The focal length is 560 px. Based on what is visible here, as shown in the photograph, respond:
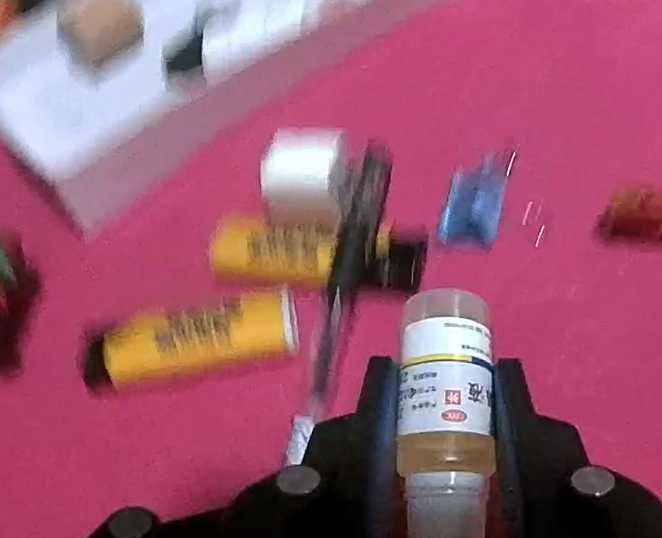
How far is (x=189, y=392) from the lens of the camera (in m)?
0.19

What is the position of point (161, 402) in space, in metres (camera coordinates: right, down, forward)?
(-0.060, 0.046, 0.186)

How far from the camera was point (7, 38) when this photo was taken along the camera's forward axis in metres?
0.37

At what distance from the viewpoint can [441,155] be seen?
0.24 m

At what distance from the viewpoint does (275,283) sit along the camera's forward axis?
0.664ft

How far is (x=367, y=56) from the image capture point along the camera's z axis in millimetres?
313

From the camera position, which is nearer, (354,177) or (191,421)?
(191,421)

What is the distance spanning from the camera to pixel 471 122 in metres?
0.25

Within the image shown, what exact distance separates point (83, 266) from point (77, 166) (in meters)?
0.04

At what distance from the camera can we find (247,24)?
0.950 ft

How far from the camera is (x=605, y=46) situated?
0.920 feet

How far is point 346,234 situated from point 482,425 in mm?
98

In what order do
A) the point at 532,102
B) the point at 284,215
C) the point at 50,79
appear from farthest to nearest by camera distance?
the point at 50,79, the point at 532,102, the point at 284,215

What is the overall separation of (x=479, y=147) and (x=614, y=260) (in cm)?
8.4

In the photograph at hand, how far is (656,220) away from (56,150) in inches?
12.64

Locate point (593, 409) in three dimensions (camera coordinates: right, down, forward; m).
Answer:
(0.076, 0.044, 0.151)

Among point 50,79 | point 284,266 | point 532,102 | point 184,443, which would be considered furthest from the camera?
point 50,79

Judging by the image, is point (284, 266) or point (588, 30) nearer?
point (284, 266)

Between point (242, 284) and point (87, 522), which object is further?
point (242, 284)

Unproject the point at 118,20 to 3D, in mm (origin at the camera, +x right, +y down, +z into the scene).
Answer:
(-154, -165, 344)

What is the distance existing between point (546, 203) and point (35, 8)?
0.55m

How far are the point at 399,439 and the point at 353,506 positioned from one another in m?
0.03

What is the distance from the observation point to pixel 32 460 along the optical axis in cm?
17.8
